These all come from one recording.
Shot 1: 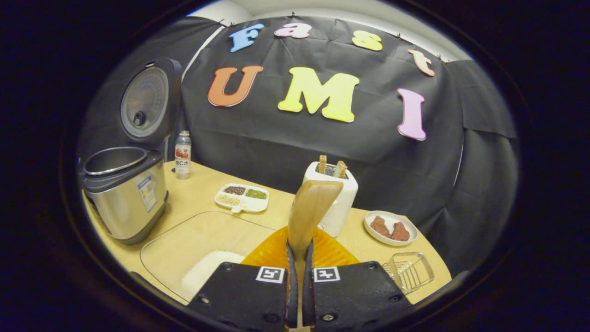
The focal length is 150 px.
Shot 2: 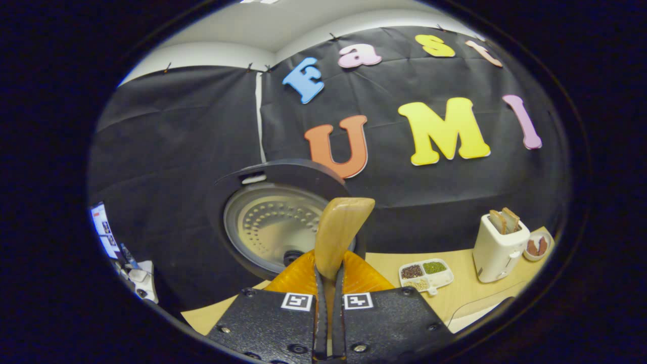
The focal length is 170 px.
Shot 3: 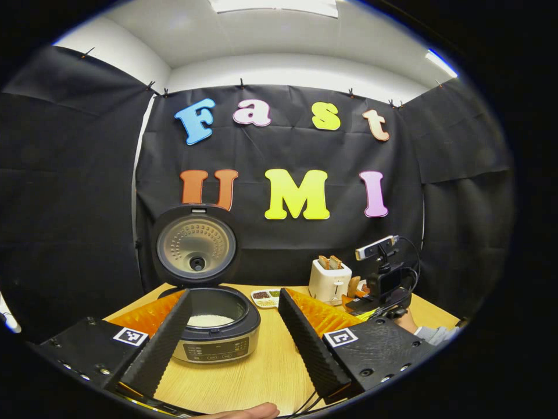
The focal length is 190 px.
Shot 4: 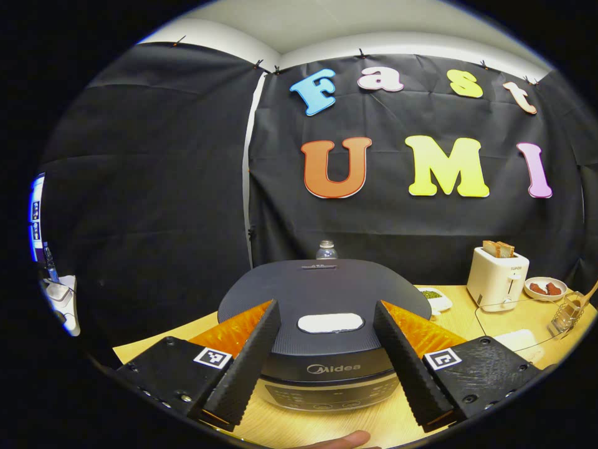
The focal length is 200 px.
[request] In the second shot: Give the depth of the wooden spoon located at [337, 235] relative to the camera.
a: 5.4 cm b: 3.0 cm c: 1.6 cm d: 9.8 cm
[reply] d: 9.8 cm
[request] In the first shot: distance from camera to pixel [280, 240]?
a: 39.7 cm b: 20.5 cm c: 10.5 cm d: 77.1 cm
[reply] c: 10.5 cm
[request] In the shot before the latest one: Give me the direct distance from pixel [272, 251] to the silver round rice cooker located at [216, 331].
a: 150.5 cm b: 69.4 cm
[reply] b: 69.4 cm
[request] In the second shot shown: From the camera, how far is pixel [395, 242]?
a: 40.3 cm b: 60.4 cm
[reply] b: 60.4 cm
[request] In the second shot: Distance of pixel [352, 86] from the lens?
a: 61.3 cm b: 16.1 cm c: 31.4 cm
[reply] a: 61.3 cm
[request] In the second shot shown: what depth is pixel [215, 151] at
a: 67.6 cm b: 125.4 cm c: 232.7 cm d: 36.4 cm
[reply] a: 67.6 cm
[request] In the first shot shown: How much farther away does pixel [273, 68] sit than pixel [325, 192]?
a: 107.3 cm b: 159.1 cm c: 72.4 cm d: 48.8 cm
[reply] d: 48.8 cm
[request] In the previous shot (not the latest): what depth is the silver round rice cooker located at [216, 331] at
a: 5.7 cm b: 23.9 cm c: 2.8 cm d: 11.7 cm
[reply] b: 23.9 cm
